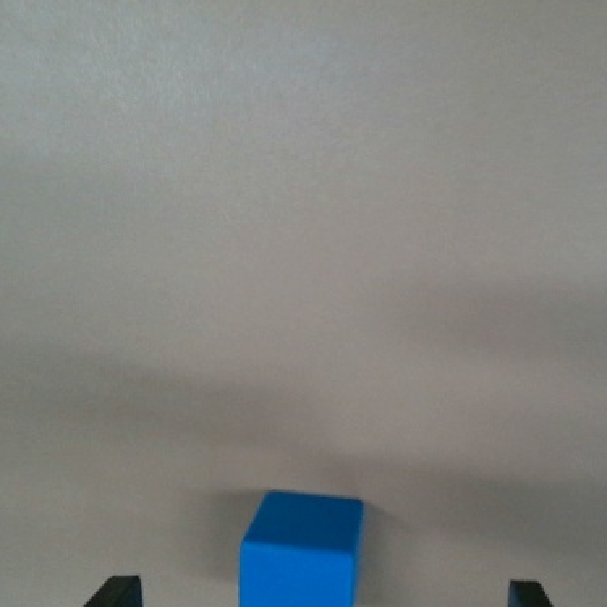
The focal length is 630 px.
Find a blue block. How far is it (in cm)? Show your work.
Position in the image: (301, 543)
Endpoints: (240, 562), (356, 575)
Span in pixels = sqrt((356 - 240)^2 + (575 - 562)^2) = 117 px
Real span ≈ 4.9 cm
Depth = focal length * real span / span in pixels = 630 * 4.9 / 117 = 26.4 cm
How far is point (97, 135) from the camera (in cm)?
26.3
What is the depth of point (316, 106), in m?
0.254
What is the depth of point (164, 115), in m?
0.258
